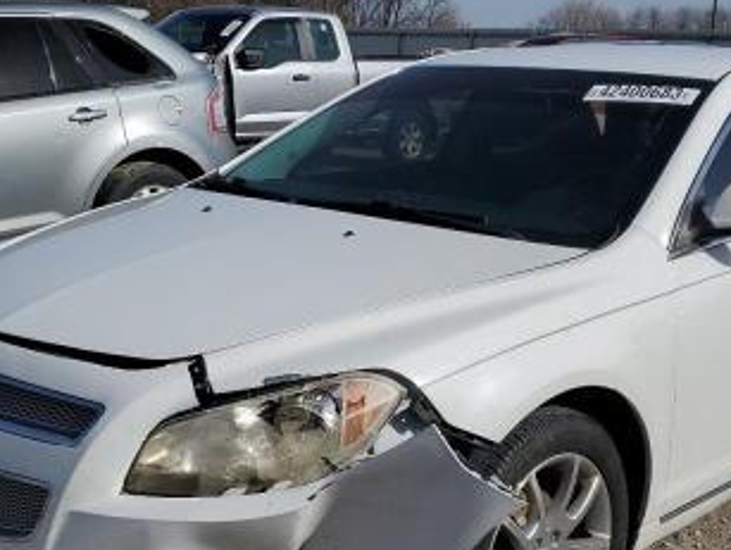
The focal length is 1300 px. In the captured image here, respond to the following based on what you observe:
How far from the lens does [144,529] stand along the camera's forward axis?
8.73ft

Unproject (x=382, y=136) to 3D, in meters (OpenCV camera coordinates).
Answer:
(0.06, -0.46, 4.39)

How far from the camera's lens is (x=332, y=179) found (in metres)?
4.23

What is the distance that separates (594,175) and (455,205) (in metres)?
0.41

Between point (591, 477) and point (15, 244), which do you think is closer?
point (591, 477)

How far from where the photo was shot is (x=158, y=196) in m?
4.45

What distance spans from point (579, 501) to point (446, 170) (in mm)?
1210

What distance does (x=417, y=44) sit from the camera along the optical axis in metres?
33.1

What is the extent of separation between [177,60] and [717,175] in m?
4.78

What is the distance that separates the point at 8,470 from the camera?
2.81 m

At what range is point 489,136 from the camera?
162 inches

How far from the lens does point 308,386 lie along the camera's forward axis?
9.17 feet

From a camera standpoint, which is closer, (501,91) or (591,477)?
(591,477)

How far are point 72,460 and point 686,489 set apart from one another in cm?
180

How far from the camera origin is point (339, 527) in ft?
9.01

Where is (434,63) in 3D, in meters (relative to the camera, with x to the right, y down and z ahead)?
(0.25, -0.76, 4.79)

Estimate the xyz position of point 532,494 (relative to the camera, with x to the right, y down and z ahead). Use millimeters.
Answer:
(405, 531, 3123)

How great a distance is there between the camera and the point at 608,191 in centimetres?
372

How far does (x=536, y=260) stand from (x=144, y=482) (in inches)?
48.9

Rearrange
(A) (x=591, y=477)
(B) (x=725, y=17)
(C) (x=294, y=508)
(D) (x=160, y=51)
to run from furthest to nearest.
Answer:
1. (B) (x=725, y=17)
2. (D) (x=160, y=51)
3. (A) (x=591, y=477)
4. (C) (x=294, y=508)

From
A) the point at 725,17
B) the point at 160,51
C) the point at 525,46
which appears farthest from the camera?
the point at 725,17

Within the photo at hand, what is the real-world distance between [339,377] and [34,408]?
67 cm
